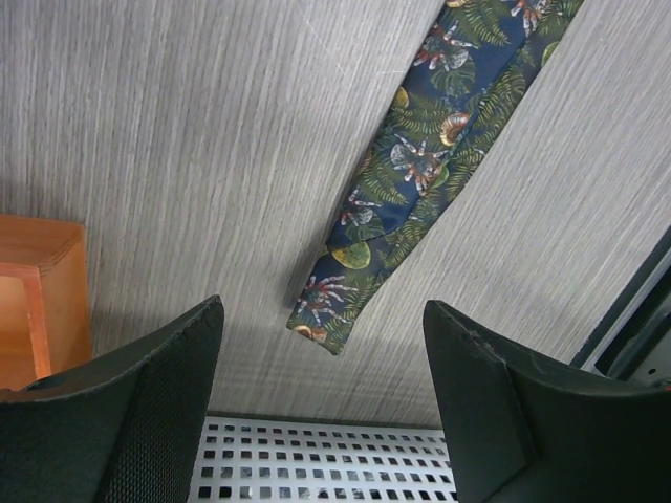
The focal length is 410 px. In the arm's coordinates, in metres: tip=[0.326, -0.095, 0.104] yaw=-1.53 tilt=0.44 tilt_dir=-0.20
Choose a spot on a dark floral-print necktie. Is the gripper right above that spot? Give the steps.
Dark floral-print necktie: at (485, 49)
Going straight down, the gripper lands at: (310, 215)
Error right in the picture ≈ 0.088 m
Error up in the picture ≈ 0.086 m
Picture right, in the arm's axes = (cos(yaw), sin(yaw)) = (cos(-1.53), sin(-1.53)) = (0.041, -0.999)
Picture up, in the arm's axes = (-sin(yaw), cos(yaw)) = (0.999, 0.041)
Move = error right * picture right + error up * picture up = 0.088 * (0.041, -0.999) + 0.086 * (0.999, 0.041) = (0.090, -0.084) m
New position = tip + move = (0.326, -0.095) + (0.090, -0.084) = (0.416, -0.179) m
Distance to move = sqrt(0.090^2 + (-0.084)^2) = 0.123 m
Lined up (within 0.02 m)? 0.123 >= 0.02, so no
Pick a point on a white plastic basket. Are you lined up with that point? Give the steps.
White plastic basket: at (250, 460)
Going straight down, the gripper lands at: (310, 215)
Error right in the picture ≈ -0.042 m
Error up in the picture ≈ -0.129 m
Picture right, in the arm's axes = (cos(yaw), sin(yaw)) = (cos(-1.53), sin(-1.53)) = (0.041, -0.999)
Picture up, in the arm's axes = (-sin(yaw), cos(yaw)) = (0.999, 0.041)
Move = error right * picture right + error up * picture up = -0.042 * (0.041, -0.999) + (-0.129) * (0.999, 0.041) = (-0.131, 0.037) m
New position = tip + move = (0.326, -0.095) + (-0.131, 0.037) = (0.195, -0.058) m
Distance to move = sqrt((-0.131)^2 + 0.037^2) = 0.136 m
Lined up (within 0.02 m)? 0.136 >= 0.02, so no
